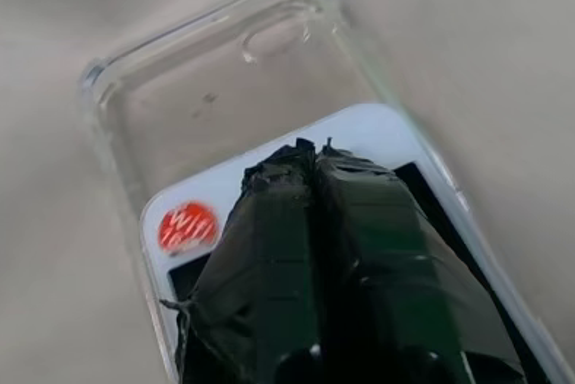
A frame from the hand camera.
- Whats the length of the red sticker located at 190,225
- 0.4 in
- Camera distance of the red sticker located at 190,225?
- 4.1 in
